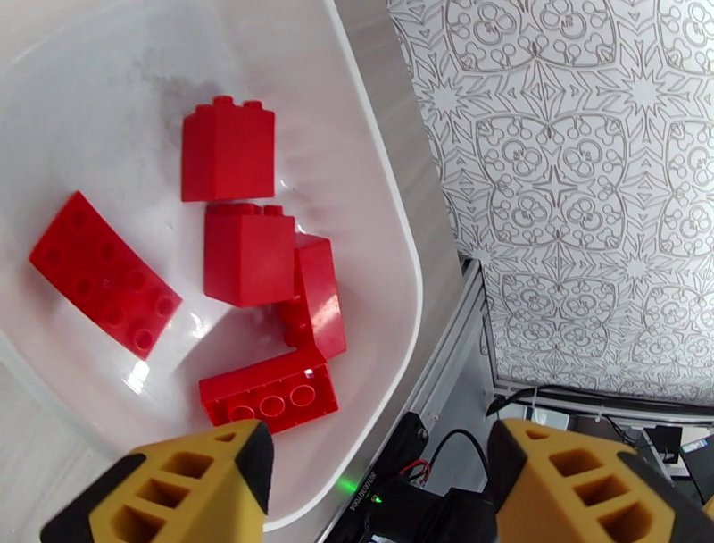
Moving sideways at a steady speed, the red lego at pixel column 80, row 255 would exit the picture quickest by heading which way, right or left? Left
If the robot pushed the red lego at pixel column 80, row 255 sideways toward the small red studded plastic brick at pixel column 286, row 391, would it push to the left or right, as seen by the camera? Right
Dragging both straight at the camera, does the red lego at pixel column 80, row 255 reach it after the small red studded plastic brick at pixel column 286, row 391? No
